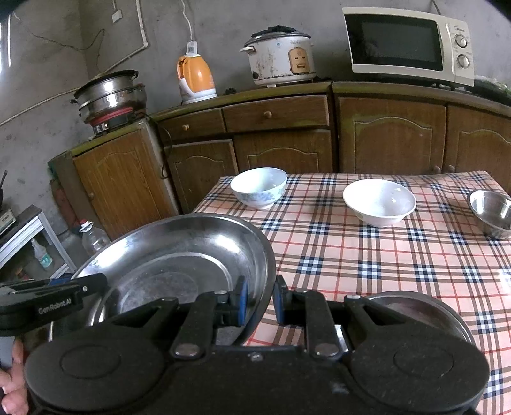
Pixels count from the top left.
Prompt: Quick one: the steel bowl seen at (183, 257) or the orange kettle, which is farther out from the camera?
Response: the orange kettle

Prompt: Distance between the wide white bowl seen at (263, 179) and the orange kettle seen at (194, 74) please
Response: 26.3 in

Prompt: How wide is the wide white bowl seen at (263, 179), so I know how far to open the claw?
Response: 4.9 in

